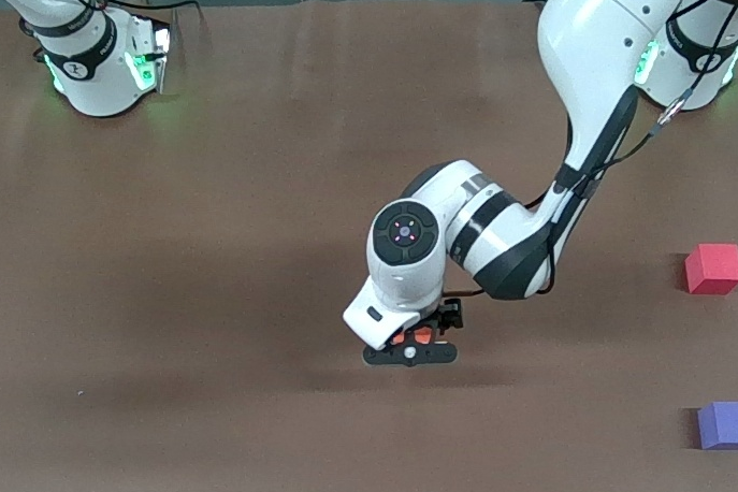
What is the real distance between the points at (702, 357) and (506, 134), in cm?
50.6
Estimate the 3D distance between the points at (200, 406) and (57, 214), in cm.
44.3
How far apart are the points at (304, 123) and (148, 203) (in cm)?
31.0
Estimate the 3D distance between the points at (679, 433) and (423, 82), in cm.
75.2
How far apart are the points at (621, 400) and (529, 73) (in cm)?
63.3
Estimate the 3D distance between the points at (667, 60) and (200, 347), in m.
0.922
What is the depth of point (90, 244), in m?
1.208
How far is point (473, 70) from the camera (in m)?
1.301
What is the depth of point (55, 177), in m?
1.249
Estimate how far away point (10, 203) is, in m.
1.234
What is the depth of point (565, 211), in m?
0.732
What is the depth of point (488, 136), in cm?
126.5
